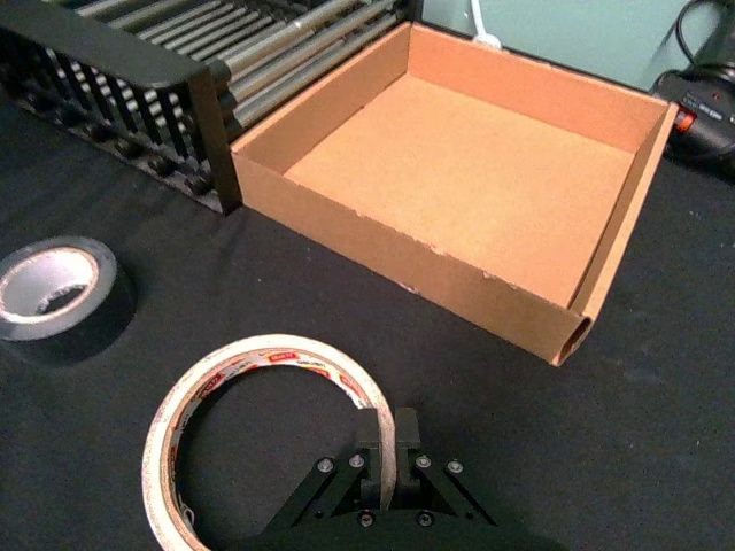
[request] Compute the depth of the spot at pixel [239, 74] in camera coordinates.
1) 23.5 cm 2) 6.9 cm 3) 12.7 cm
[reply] 1
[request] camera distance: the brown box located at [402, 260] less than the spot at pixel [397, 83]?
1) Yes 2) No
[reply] 1
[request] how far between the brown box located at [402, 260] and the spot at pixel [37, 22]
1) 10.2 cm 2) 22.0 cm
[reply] 2
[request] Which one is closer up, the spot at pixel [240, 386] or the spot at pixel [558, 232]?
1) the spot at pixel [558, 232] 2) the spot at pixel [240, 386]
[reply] 2
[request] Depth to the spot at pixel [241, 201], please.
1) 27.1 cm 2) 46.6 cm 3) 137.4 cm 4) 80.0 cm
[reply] 1
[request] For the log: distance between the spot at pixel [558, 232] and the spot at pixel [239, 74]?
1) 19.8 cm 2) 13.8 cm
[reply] 1
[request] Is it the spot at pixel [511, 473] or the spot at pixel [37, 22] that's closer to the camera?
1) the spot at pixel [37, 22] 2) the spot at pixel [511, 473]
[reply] 2
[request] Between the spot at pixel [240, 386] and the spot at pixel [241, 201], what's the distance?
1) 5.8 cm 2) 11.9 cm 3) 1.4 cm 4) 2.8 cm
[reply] 2
